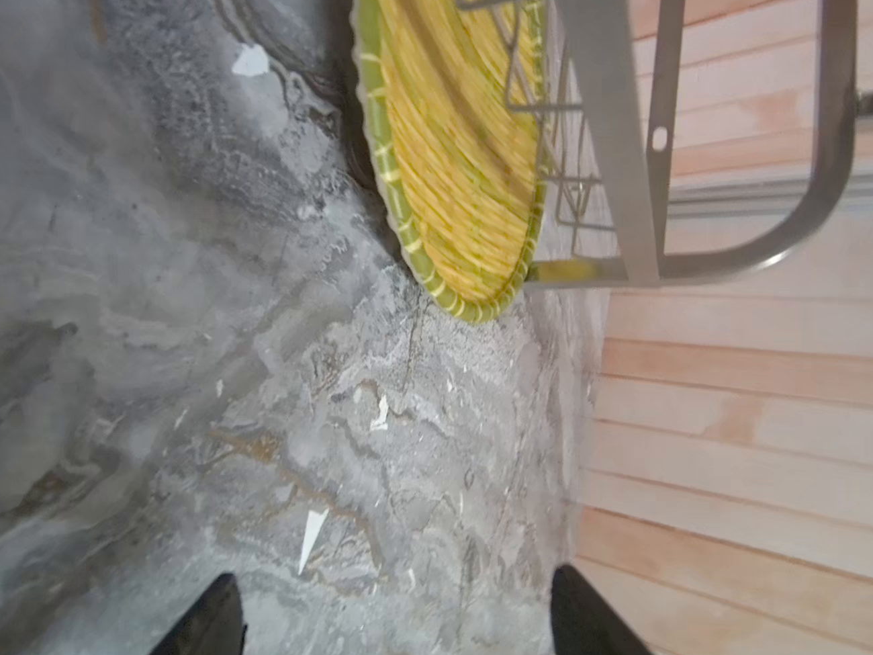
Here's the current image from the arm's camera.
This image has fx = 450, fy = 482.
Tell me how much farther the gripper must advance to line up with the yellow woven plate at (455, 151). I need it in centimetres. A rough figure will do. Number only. 15
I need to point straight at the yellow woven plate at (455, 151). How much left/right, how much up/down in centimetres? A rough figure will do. right: 3 and up: 7
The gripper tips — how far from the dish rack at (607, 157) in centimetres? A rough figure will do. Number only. 12
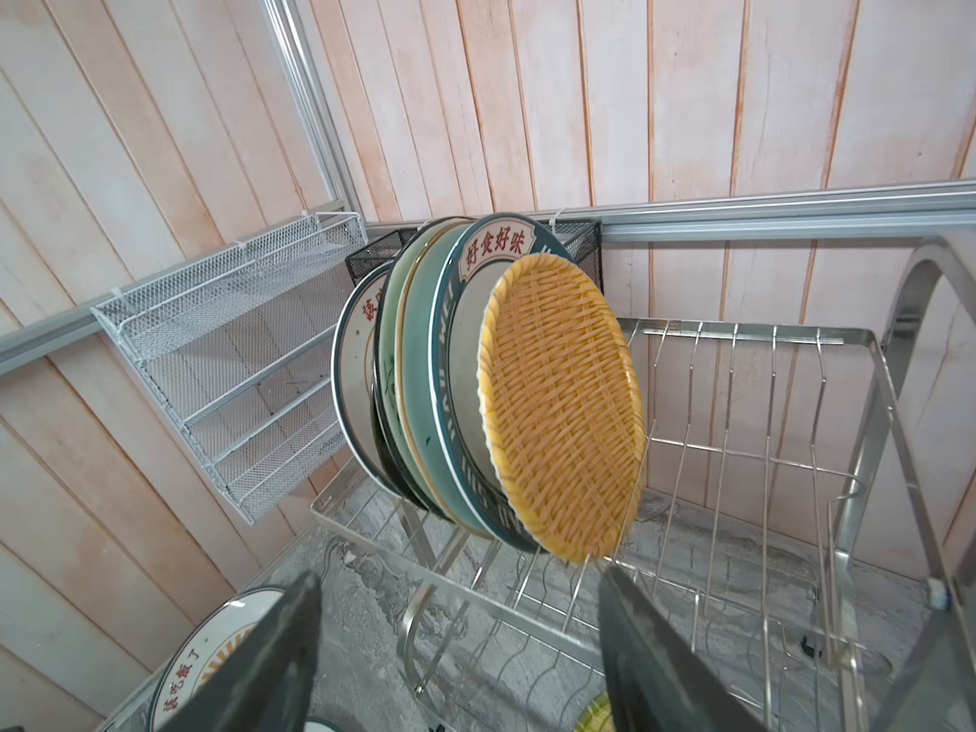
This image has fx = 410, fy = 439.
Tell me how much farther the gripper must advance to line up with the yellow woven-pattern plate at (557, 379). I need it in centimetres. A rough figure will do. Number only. 17
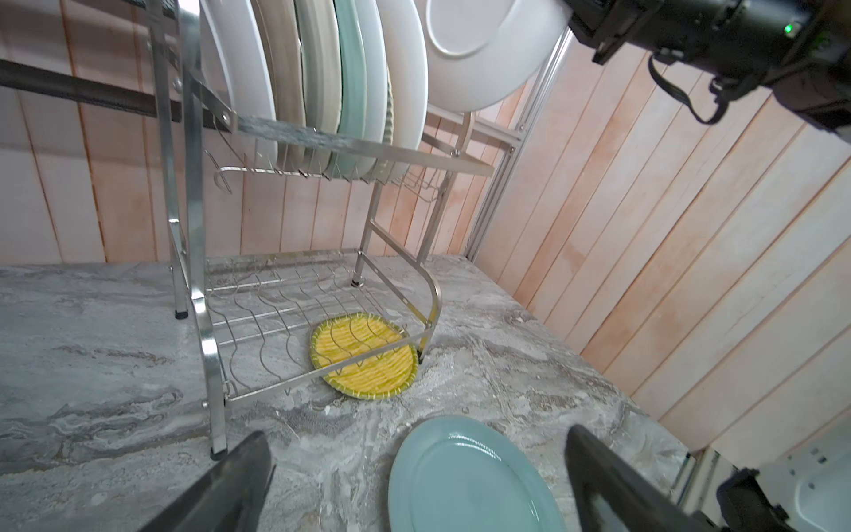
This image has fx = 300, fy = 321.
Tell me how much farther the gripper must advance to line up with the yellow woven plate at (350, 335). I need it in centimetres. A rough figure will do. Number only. 35
